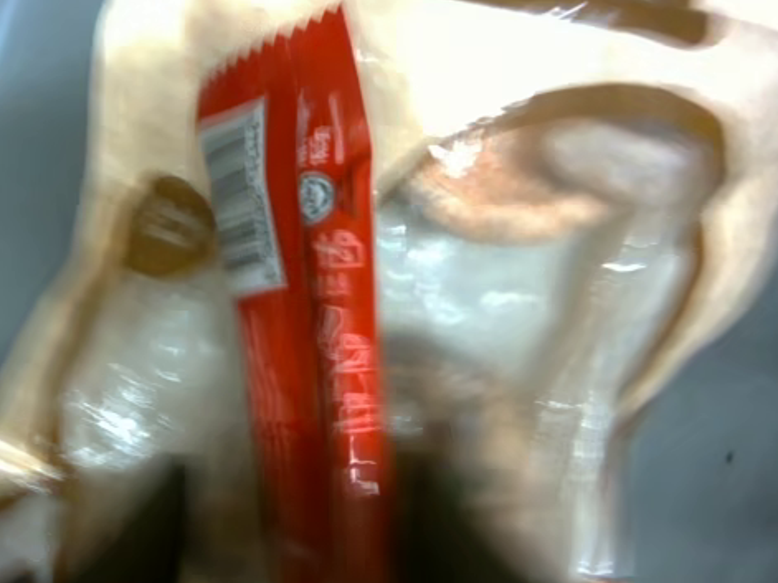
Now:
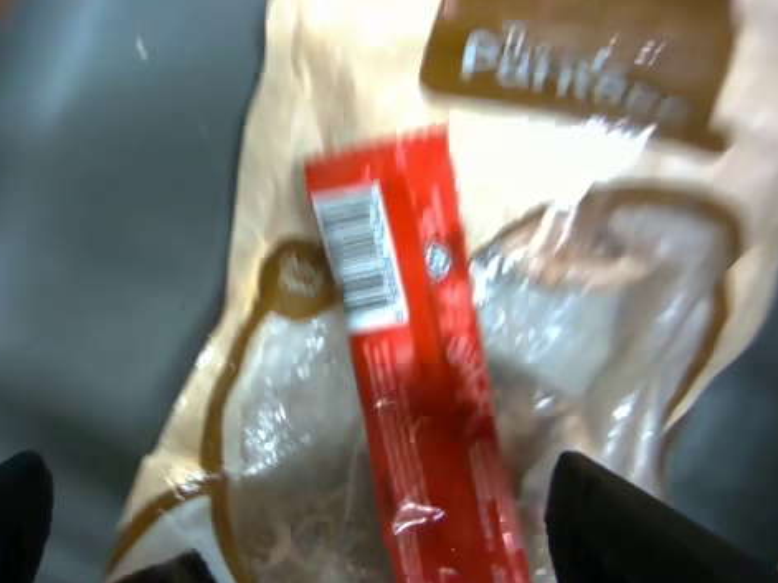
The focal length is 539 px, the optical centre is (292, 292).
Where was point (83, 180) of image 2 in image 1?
[38, 105]
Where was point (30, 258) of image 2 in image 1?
out of view
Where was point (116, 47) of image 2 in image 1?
out of view
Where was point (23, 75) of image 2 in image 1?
out of view
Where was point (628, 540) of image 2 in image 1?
on the gripper
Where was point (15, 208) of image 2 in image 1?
out of view
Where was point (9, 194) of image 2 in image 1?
out of view
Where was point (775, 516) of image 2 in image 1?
out of view
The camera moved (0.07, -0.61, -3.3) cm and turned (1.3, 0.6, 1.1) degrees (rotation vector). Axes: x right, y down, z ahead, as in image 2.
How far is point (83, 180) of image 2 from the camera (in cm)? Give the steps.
Same point in image 1: (38, 105)
Lens distortion: small
Without the rotation = (38, 105) rotated by (-1.3, -0.6, -1.1) degrees = (30, 123)
Parallax in y = 123 - 180 = -57 px
Pixels from centre = 123 - 292 = -169 px
Depth = (focal length * move down - pixels from centre * move ahead) / parallax = (539 * (-0.61) - (-169) * (-3.3)) / (-57) = (-328.79 - 557.7) / (-57) = -886.49 / (-57) = 15.6 cm
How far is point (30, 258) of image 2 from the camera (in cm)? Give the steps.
Same point in image 1: out of view, so can't triangulate
Depth ~ 15.5 cm
